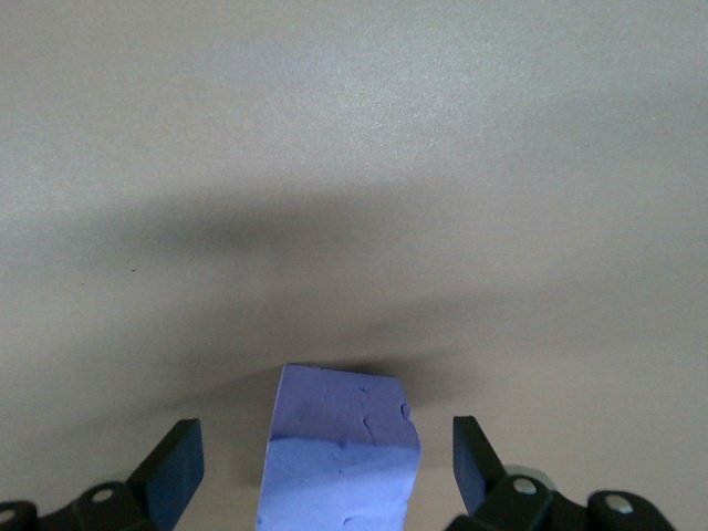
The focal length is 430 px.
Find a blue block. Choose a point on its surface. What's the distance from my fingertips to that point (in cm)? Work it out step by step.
Where the fingertips would meet: pixel (328, 423), depth ≈ 16.4 cm
Blue block: pixel (343, 458), depth ≈ 16.8 cm
Ahead = object depth − fingertip depth = 16.8 − 16.4 = 0.4 cm
Right of the fingertips ≈ 0.6 cm
Down from the fingertips ≈ 1.6 cm
Distance = √(ahead² + right² + down²) = √(0.4² + 0.6² + 1.6²) = 1.8 cm
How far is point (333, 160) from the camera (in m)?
0.191
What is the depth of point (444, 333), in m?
0.214
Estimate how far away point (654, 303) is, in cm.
21.6
